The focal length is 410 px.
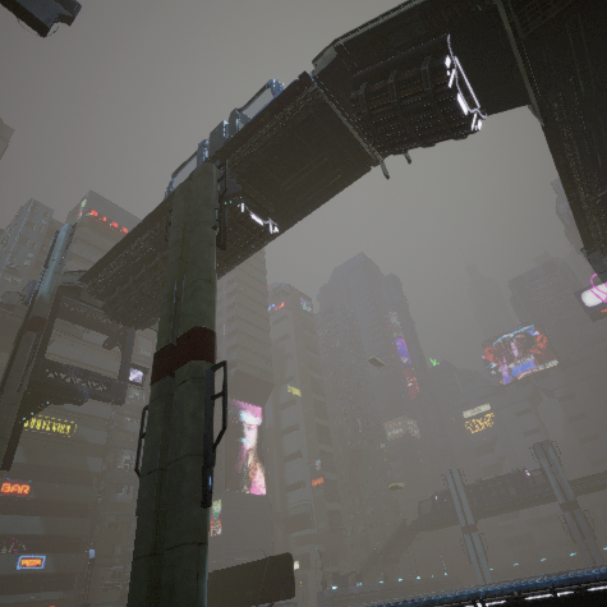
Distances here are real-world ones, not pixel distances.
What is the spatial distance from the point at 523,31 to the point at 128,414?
53.6 m

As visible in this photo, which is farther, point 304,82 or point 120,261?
point 120,261

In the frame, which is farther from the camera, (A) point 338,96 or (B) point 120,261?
(B) point 120,261

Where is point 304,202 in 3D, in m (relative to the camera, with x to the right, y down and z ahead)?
(0.11, -5.25, 21.21)

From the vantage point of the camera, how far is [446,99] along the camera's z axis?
1402cm

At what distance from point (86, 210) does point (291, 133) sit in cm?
5285

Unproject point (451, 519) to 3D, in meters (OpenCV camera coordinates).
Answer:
(22.89, 33.14, 61.74)

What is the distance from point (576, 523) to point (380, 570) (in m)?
33.9

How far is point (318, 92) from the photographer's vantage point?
17.0 m

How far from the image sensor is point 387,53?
49.1 feet

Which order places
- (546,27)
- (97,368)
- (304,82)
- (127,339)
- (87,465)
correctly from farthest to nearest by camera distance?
(97,368)
(87,465)
(127,339)
(304,82)
(546,27)

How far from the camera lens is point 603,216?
20052mm

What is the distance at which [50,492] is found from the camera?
4082 cm

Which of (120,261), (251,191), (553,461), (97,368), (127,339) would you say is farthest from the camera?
(553,461)

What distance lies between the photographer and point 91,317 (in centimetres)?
3176

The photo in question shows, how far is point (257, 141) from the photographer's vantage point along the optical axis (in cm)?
1864

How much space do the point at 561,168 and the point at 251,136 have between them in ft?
46.9

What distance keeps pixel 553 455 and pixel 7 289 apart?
72.6 metres

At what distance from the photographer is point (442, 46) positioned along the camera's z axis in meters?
13.5

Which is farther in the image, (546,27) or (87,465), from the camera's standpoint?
(87,465)

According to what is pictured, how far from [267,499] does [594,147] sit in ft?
203

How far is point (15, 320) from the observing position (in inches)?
1616

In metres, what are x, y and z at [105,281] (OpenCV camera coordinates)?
(-11.48, -1.29, 24.40)
